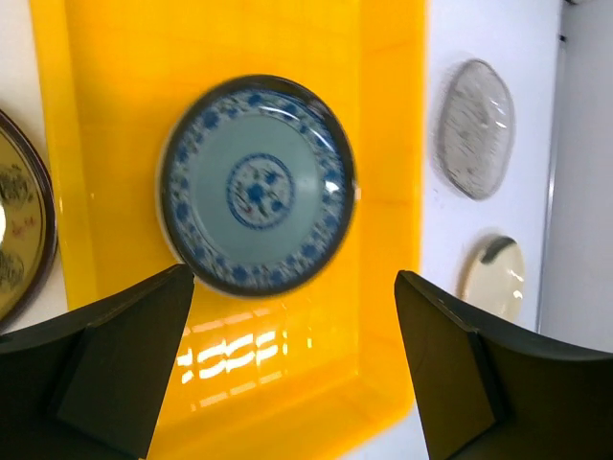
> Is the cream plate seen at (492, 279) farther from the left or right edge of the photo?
left
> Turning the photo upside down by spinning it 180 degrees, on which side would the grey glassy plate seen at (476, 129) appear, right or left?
left
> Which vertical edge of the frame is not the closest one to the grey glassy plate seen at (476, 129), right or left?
left
